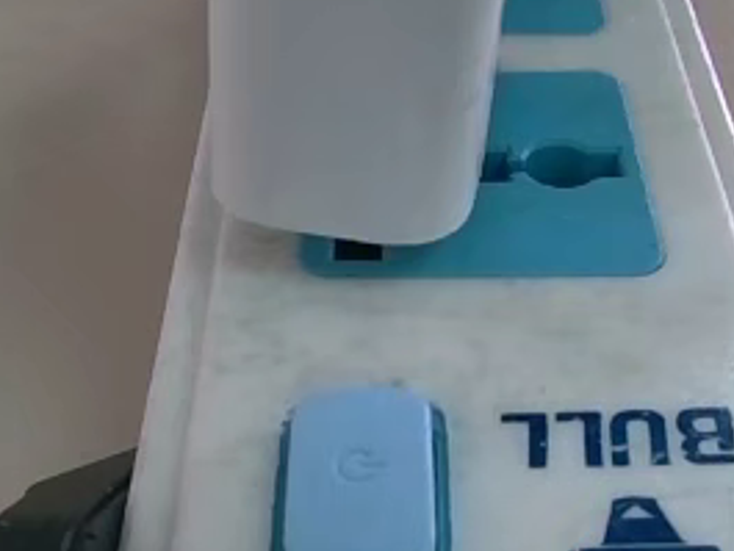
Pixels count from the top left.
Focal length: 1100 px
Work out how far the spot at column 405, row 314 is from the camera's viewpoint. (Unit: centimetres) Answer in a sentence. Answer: The spot at column 405, row 314 has a depth from the camera of 9.7cm.
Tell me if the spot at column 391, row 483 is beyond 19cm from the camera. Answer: No.
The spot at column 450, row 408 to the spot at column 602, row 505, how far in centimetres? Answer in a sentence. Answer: The spot at column 602, row 505 lies at a distance from the spot at column 450, row 408 of about 1.5cm.
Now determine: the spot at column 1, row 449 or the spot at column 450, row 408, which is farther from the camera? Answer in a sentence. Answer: Of the spot at column 1, row 449 and the spot at column 450, row 408, the more distant from the viewpoint is the spot at column 1, row 449.
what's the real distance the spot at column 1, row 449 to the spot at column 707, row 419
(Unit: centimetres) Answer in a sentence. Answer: The segment joining the spot at column 1, row 449 and the spot at column 707, row 419 has a length of 7.7cm.
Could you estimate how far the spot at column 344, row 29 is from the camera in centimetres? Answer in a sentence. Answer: The estimated depth of the spot at column 344, row 29 from the camera is 8.7cm.
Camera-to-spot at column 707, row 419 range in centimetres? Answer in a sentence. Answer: From where the picture was taken, the spot at column 707, row 419 is about 8.8cm away.
